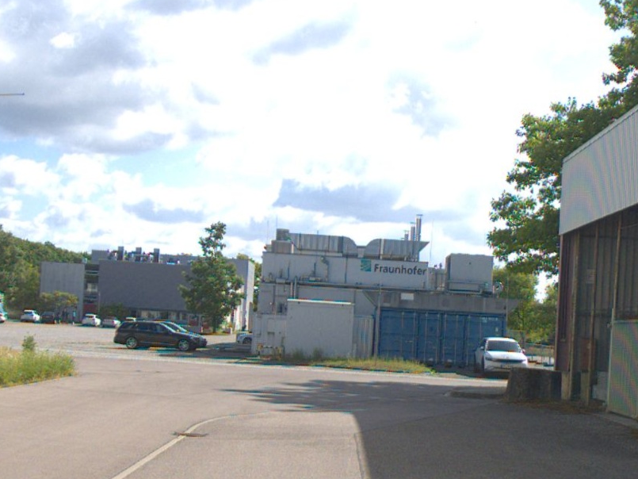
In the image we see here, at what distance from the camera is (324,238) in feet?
218

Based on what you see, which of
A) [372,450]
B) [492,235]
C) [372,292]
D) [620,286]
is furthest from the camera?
[372,292]

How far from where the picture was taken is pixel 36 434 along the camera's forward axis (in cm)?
1705

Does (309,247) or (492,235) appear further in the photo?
(309,247)

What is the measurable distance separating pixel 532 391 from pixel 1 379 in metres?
12.7

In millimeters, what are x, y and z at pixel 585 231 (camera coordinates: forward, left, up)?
(31340, -6535, 168)

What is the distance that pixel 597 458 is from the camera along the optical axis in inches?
646

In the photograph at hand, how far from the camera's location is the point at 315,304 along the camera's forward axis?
59.1 metres

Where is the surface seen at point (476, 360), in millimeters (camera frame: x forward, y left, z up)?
(57680, -7162, -5224)

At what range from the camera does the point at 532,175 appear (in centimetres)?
4138

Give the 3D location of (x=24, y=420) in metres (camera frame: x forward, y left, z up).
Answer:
(18.85, 4.34, -2.55)

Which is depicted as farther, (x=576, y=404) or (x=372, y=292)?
(x=372, y=292)

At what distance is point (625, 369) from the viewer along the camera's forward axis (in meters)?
25.0

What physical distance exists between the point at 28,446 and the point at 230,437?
4.11 meters

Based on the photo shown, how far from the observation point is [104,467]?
45.7 ft

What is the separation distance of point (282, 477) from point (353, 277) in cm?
5285

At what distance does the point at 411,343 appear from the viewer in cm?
5961

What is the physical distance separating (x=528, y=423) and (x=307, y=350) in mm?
36856

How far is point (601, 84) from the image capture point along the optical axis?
36818 mm

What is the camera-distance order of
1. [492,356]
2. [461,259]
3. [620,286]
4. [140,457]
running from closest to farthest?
1. [140,457]
2. [620,286]
3. [492,356]
4. [461,259]

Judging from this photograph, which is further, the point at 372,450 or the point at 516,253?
the point at 516,253

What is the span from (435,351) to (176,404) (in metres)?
35.8

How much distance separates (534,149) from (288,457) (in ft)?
79.8
